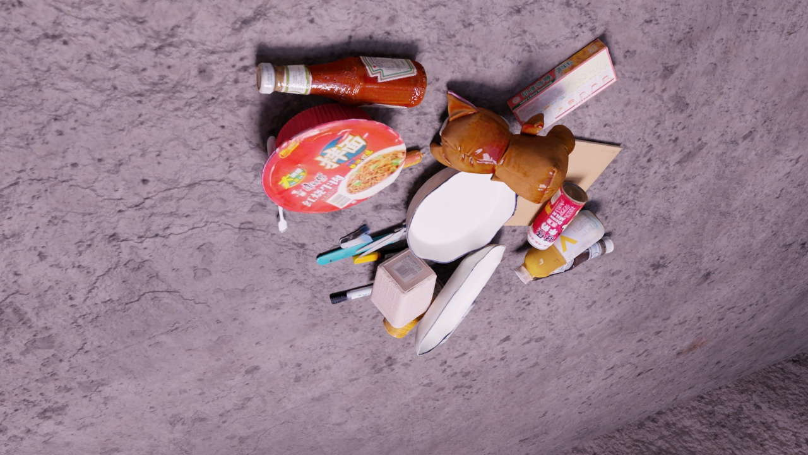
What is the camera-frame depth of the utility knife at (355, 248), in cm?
100.2
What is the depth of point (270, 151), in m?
0.82
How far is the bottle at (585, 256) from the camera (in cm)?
124.0
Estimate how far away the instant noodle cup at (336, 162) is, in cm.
76.8
